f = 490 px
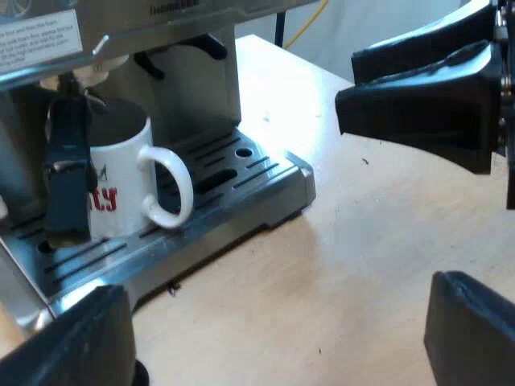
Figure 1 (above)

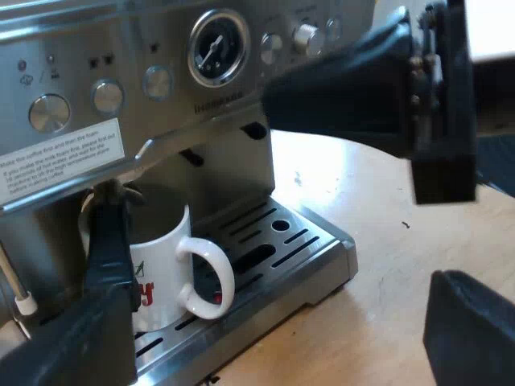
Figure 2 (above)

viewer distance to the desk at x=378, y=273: 54cm
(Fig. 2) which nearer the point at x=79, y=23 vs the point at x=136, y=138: The point at x=79, y=23
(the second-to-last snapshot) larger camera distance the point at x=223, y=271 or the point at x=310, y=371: The point at x=223, y=271
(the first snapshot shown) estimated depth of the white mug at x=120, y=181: 39cm
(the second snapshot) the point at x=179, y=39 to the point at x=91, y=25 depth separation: 4cm
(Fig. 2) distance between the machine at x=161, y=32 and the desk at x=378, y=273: 37cm
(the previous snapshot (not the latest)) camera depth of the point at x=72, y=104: 32cm
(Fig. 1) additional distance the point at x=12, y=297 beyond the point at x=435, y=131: 16cm
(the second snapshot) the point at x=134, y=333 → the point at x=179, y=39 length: 24cm
